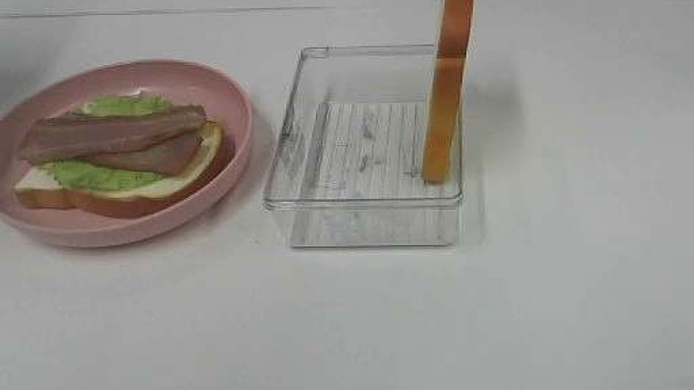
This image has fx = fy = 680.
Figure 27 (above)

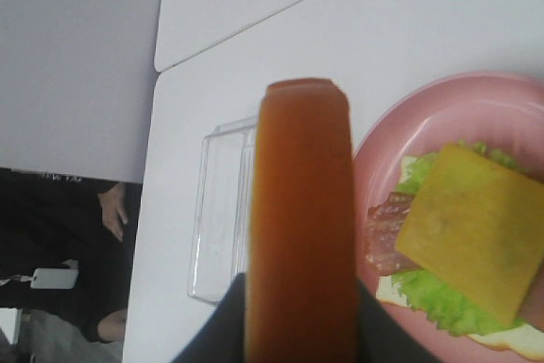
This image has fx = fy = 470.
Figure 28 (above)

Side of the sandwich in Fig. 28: right.
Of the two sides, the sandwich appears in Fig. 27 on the left.
